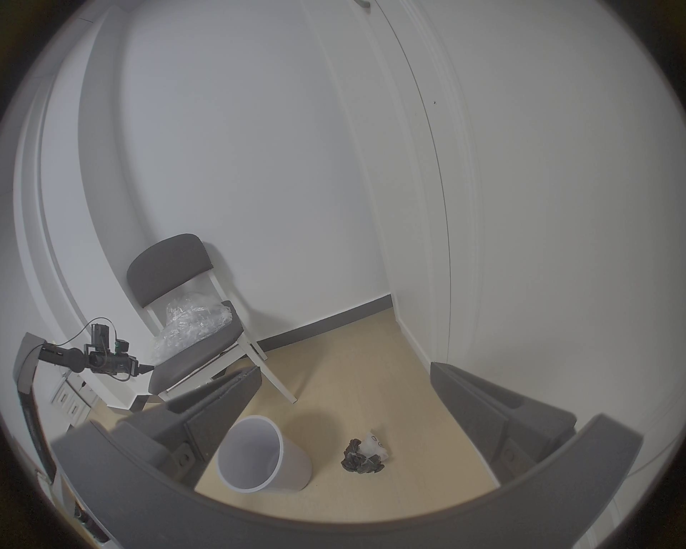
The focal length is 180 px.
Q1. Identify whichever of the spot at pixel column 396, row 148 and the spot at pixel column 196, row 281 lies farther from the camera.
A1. spot at pixel column 196, row 281

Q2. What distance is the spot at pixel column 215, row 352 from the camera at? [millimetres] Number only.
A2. 458

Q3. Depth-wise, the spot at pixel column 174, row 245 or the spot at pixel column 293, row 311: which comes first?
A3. spot at pixel column 174, row 245

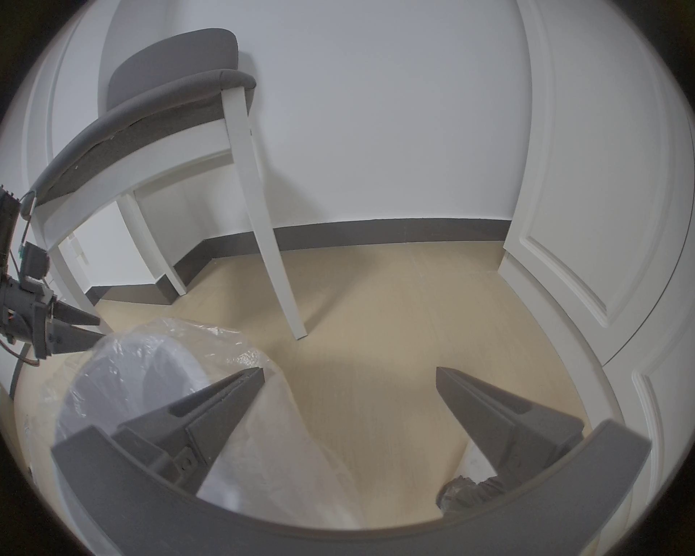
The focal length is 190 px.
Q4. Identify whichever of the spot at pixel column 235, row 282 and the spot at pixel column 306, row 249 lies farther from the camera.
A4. spot at pixel column 306, row 249

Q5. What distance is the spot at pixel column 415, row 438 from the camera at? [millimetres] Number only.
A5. 216

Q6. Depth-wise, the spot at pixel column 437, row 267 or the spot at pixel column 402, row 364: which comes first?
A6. spot at pixel column 402, row 364

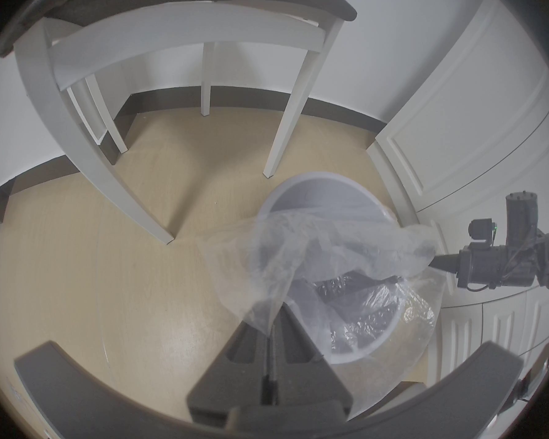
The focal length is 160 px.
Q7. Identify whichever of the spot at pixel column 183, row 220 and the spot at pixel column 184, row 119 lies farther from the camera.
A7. spot at pixel column 184, row 119

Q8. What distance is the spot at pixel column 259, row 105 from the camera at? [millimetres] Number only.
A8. 602

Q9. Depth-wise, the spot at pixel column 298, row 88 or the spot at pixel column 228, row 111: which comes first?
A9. spot at pixel column 298, row 88

